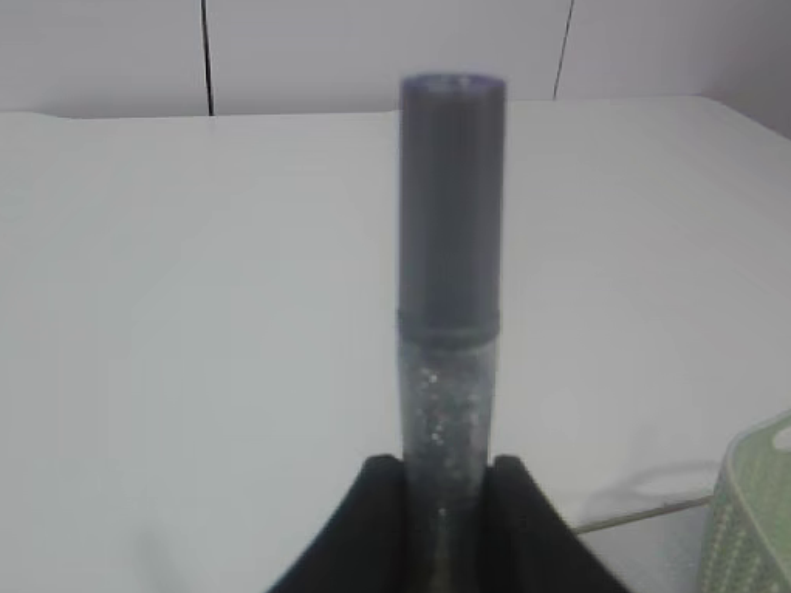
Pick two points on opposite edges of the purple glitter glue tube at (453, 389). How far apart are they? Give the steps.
True size ≈ 1.3 cm
Edge pixels: (400, 389), (493, 390)
Size in pixels = √((493 − 400)² + (390 − 389)²) = 93 px
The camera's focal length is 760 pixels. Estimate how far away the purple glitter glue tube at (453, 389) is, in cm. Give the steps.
Depth = focal length × true size / size in pixels = 760 × 1.3 / 93 = 10.6 cm
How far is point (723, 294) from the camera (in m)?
0.566
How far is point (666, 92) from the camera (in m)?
0.942
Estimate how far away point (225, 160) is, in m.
0.683
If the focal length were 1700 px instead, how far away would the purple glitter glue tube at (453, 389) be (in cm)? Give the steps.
Depth = focal length × true size / size in pixels = 1700 × 1.3 / 93 = 23.8 cm
